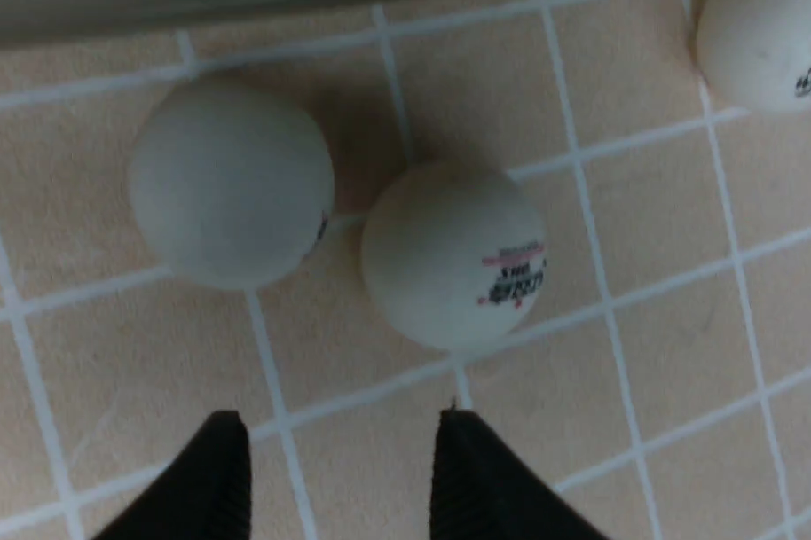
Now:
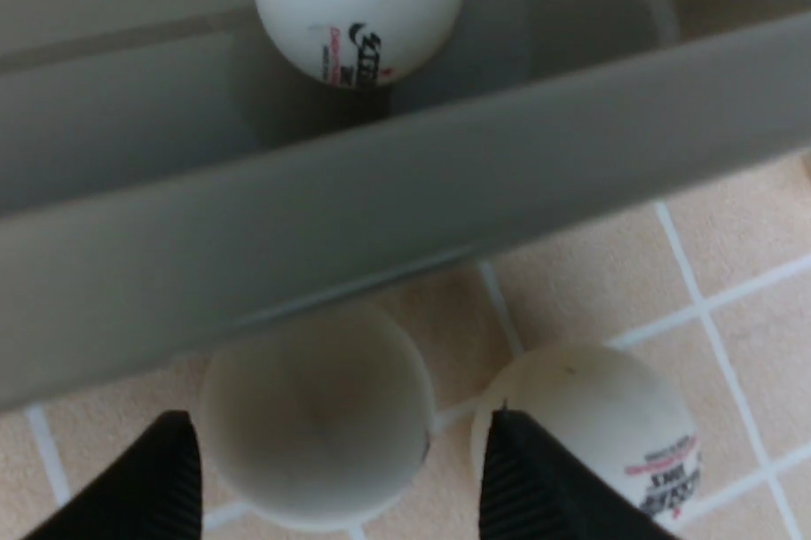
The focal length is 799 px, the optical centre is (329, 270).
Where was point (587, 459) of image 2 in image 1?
[454, 251]
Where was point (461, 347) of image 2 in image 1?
[362, 160]
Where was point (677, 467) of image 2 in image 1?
[524, 265]
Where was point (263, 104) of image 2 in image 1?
out of view
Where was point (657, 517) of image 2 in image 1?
[504, 306]
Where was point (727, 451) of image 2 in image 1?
[575, 283]
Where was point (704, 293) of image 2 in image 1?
[580, 145]
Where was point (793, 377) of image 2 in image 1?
[642, 229]
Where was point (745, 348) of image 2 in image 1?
[607, 198]
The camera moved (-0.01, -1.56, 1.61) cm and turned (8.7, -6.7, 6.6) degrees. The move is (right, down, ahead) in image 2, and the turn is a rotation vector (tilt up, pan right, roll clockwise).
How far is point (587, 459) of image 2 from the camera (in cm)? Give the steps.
In image 1: (454, 251)
Lens distortion: small
Without the rotation = (454, 251) rotated by (-8.7, 6.7, -6.6) degrees = (557, 354)
Parallax in y = 354 - 459 = -105 px
Pixels from centre = 354 - 270 = 84 px
Depth = (focal length * move down - pixels from centre * move ahead) / parallax = (799 * (-1.56) - 84 * 1.61) / (-105) = (-1246.44 - 135.24) / (-105) = -1381.68 / (-105) = 13.2 cm
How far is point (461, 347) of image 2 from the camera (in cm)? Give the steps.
In image 1: (362, 160)
Lens distortion: small
Without the rotation = (362, 160) rotated by (-8.7, 6.7, -6.6) degrees = (450, 273)
Parallax in y = 273 - 347 = -74 px
Pixels from centre = 273 - 270 = 3 px
Depth = (focal length * move down - pixels from centre * move ahead) / parallax = (799 * (-1.56) - 3 * 1.61) / (-74) = (-1246.44 - 4.83) / (-74) = -1251.27 / (-74) = 16.9 cm
